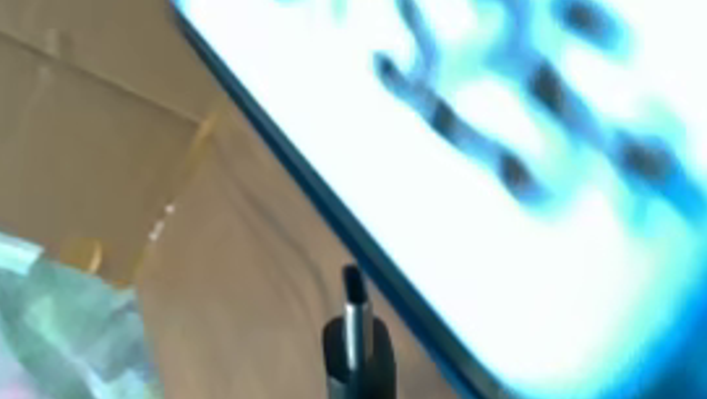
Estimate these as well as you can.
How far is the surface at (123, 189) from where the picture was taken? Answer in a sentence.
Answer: It's about 909 millimeters away.
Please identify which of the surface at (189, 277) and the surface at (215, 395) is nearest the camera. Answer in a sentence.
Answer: It looks like the surface at (215, 395) is nearer.
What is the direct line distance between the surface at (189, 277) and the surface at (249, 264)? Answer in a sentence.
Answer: It's about 119 millimeters.
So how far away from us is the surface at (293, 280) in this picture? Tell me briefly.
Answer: Close to 647 millimeters.
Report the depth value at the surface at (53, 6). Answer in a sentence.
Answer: That's 808 millimeters.
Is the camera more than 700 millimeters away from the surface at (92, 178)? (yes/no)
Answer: Yes.
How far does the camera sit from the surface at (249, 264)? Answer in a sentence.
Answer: Its depth is about 719 millimeters.
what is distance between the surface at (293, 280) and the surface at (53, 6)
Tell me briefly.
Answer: 378 millimeters
